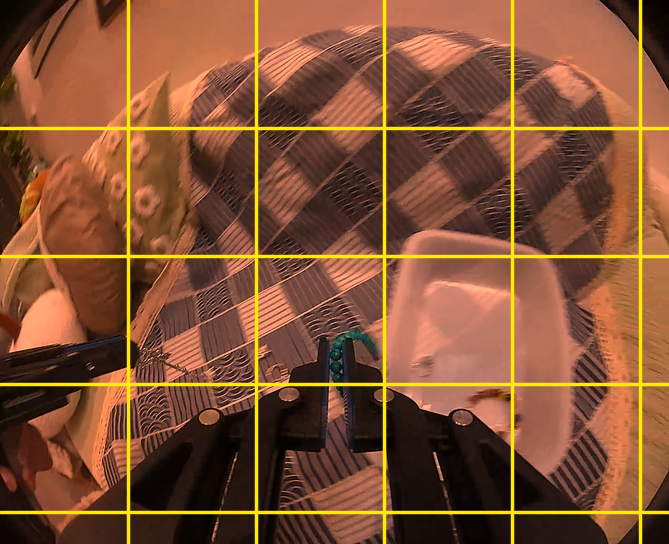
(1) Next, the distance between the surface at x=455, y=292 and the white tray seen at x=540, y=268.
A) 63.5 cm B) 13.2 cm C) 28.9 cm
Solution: B
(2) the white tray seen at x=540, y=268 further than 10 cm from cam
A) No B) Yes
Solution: B
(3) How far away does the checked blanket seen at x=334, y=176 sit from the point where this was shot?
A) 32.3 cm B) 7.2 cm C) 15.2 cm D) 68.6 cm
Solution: A
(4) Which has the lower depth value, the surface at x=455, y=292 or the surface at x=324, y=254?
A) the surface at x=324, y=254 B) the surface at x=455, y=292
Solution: B
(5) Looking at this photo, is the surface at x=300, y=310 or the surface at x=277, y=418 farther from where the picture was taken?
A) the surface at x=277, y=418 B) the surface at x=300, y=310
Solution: B
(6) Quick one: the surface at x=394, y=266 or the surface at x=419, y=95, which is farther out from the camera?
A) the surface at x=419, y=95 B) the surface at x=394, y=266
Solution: B
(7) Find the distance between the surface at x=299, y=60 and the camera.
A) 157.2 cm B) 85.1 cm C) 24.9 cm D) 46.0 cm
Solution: C
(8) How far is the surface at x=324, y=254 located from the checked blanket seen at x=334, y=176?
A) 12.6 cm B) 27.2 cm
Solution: A
